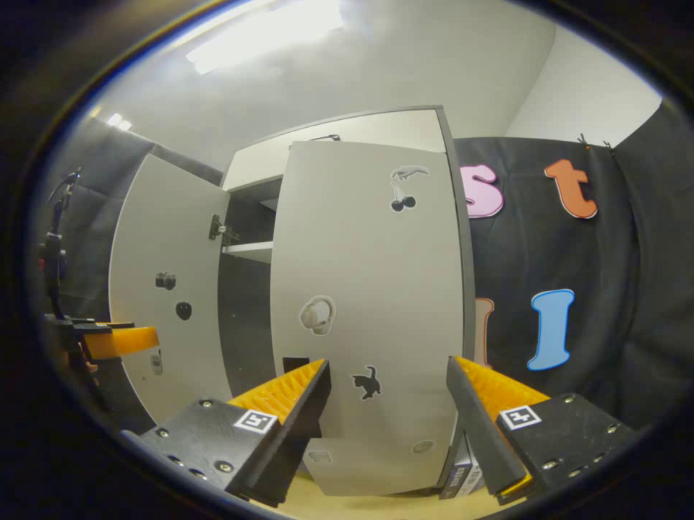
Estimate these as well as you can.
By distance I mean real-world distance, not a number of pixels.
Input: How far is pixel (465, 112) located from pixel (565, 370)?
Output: ~76.6 inches.
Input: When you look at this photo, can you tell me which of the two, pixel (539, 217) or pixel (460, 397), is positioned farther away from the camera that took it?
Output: Pixel (539, 217).
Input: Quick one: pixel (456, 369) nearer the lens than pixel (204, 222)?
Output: Yes.
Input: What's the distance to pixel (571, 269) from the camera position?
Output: ~17.2 inches.
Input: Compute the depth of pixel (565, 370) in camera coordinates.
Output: ~15.0 inches.
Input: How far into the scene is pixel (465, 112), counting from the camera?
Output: ~50.4 inches.
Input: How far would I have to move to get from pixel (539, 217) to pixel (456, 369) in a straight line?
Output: ~26.8 inches.
